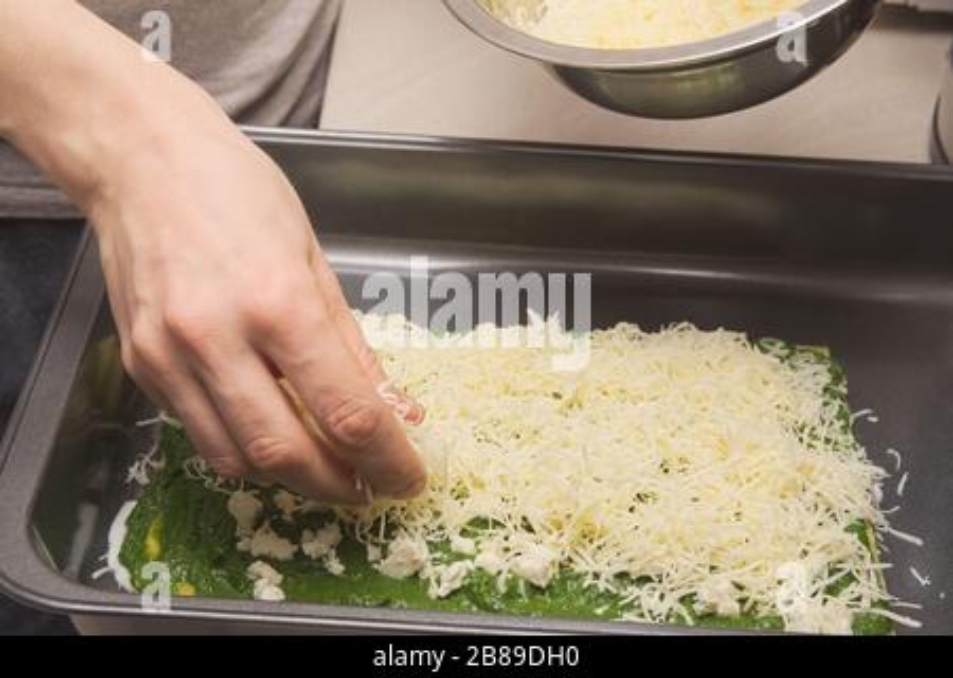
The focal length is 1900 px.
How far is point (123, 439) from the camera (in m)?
0.752
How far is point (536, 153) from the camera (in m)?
0.775
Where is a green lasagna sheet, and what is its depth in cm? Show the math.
Location: (221, 564)
Edges: (126, 545), (875, 551)
Size in the image = sqrt((875 - 126)^2 + (551 - 545)^2) = 749 px
Real size ≈ 28.0 cm
Depth = focal length * real size / size in the image = 1900 * 28.0 / 749 = 71.0 cm
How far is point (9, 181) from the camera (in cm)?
80.1
